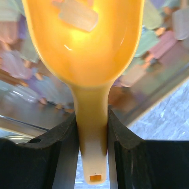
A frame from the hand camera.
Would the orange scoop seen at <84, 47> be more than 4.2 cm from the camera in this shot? yes
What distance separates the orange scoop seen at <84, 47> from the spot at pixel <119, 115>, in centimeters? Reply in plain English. ~8.6 cm
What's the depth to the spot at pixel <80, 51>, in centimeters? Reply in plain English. That's 10.0 cm.
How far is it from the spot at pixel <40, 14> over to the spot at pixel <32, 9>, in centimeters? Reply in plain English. They're about 0.5 cm apart.
